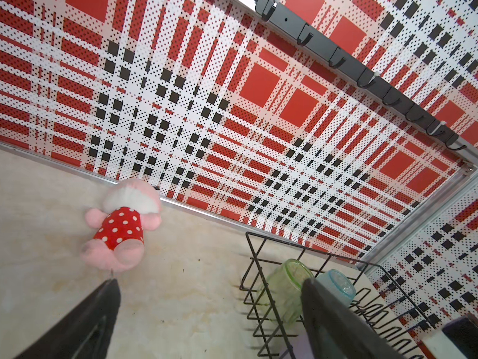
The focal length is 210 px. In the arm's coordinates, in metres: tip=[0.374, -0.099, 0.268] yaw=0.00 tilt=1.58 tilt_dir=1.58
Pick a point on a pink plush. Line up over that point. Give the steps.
Pink plush: pixel (113, 251)
Spot straight below the gripper: below the picture
Offset right in the picture: about -0.068 m
Offset up in the picture: about 0.174 m
Picture right, in the arm's axes = (cos(yaw), sin(yaw)) = (cos(0.00), sin(0.00)) = (1.000, 0.000)
Picture up, in the arm's axes = (-sin(yaw), cos(yaw)) = (0.000, 1.000)
Move = offset right * picture right + offset up * picture up = -0.068 * (1.000, 0.000) + 0.174 * (0.000, 1.000) = (-0.068, 0.174) m
Target = tip + move = (0.374, -0.099) + (-0.068, 0.174) = (0.306, 0.075) m
Length of the move = sqrt((-0.068)^2 + 0.174^2) = 0.187 m
Lined up to begin with (within 0.02 m)? 0.187 >= 0.02, so no
